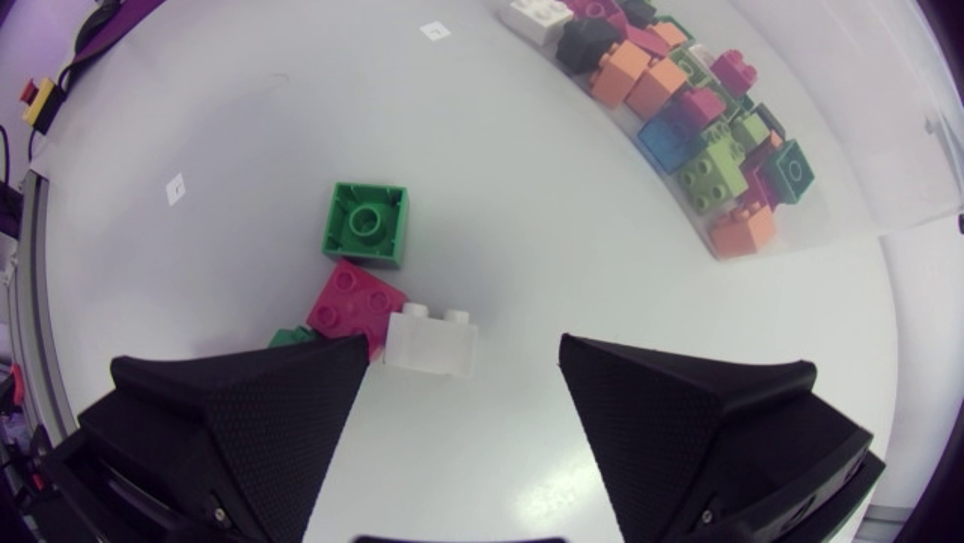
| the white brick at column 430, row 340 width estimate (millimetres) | 20 |
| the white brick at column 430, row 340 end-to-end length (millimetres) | 31 |
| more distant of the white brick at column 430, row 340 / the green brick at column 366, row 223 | green brick |
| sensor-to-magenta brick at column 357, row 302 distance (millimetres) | 130 |
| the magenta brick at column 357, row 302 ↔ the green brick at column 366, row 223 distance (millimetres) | 36 |
